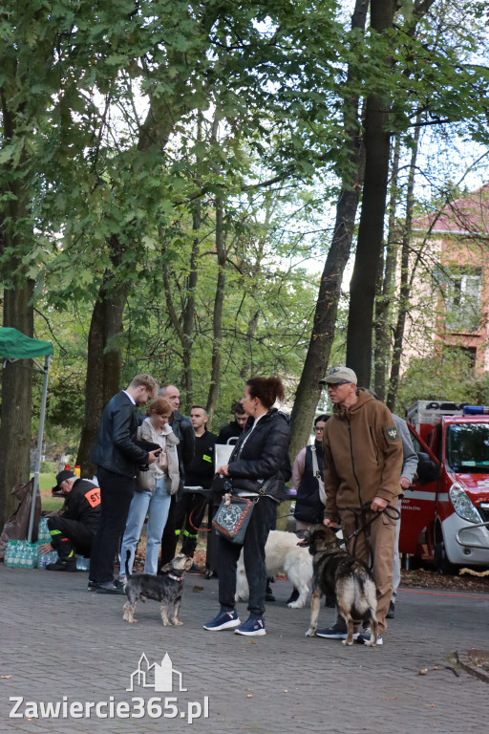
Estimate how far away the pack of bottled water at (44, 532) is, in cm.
1336.7
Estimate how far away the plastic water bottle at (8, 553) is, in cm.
1311.7
